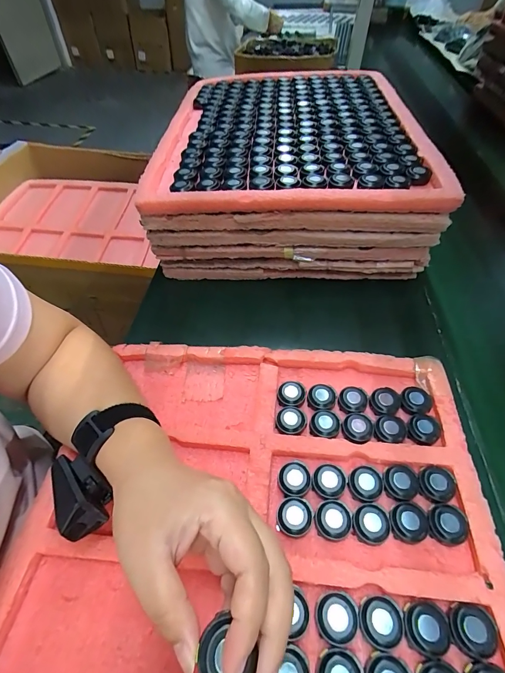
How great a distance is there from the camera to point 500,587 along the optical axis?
0.797ft

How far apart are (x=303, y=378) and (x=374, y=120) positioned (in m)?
0.433

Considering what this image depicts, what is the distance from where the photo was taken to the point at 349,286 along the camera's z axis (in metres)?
0.498

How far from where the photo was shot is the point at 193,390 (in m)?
0.367

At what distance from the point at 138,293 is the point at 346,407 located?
0.468 meters

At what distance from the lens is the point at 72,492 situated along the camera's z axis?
0.831 feet

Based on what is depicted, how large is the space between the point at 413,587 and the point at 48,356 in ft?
1.173

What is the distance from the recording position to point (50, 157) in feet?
3.137

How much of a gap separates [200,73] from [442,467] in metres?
2.391

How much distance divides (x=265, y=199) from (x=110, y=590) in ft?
1.289

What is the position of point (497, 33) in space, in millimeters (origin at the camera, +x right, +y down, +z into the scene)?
(758, -936, 1034)

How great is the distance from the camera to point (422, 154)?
0.442 m

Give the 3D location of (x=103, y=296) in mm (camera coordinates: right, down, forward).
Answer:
(-292, -79, 656)

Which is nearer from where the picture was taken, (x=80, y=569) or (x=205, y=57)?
(x=80, y=569)

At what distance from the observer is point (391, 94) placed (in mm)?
589

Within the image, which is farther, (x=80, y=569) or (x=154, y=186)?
(x=154, y=186)

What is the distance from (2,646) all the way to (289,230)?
0.455 m

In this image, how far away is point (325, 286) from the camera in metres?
0.501

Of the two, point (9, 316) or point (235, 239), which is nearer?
point (9, 316)

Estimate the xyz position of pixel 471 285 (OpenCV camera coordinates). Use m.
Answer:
(0.422, -0.099, 0.644)

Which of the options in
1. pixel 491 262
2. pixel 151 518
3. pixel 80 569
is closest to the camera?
pixel 151 518

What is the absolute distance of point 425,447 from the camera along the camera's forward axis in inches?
12.27

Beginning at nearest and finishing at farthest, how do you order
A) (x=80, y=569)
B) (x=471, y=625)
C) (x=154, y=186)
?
(x=471, y=625) < (x=80, y=569) < (x=154, y=186)
